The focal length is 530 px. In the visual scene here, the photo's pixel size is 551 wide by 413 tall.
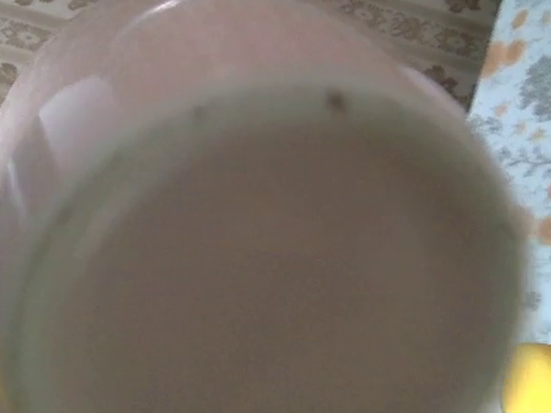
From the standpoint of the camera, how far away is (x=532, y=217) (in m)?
0.532

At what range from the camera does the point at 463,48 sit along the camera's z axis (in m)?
0.734

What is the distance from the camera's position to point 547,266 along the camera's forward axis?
50.1 centimetres

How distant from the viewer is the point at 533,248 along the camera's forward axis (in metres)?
0.522

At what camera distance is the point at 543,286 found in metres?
0.502

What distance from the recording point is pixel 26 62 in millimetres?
624
